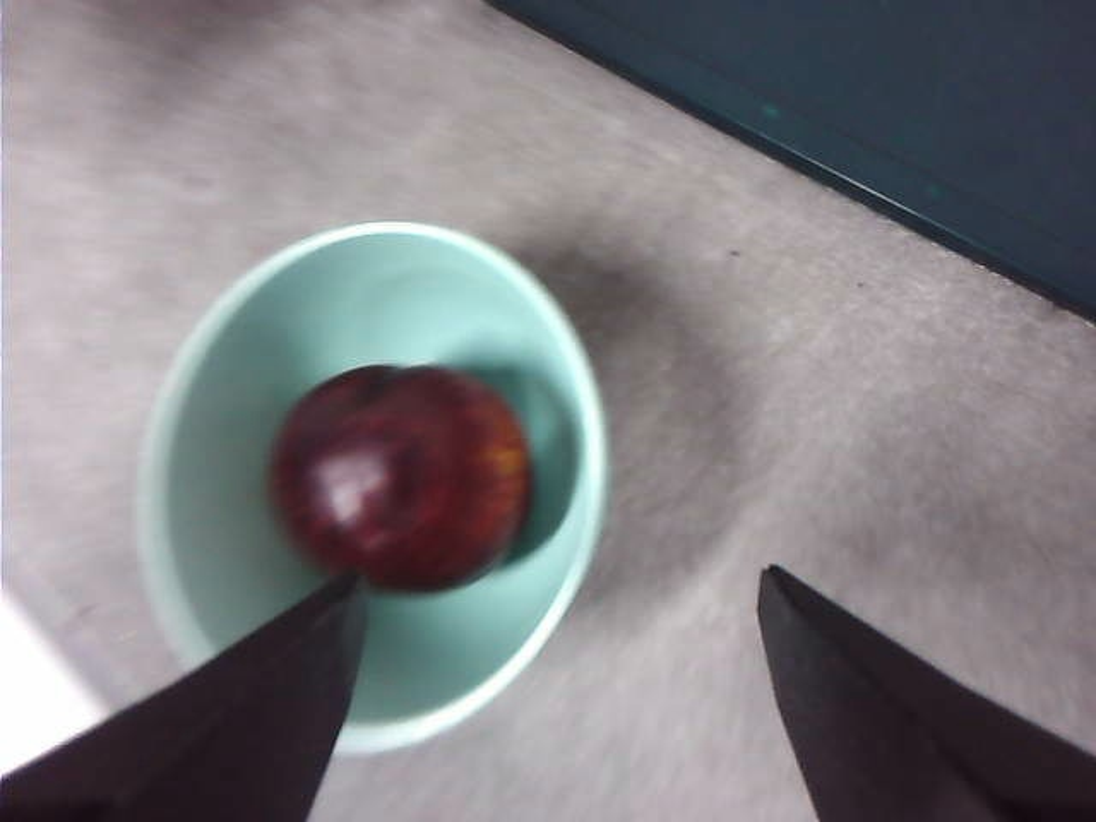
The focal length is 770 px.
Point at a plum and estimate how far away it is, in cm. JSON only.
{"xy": [403, 475], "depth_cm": 17.4}
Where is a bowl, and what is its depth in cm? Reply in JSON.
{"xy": [225, 360], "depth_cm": 19.4}
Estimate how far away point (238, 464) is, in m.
0.21
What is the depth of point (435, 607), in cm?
21.7
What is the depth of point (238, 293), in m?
0.19
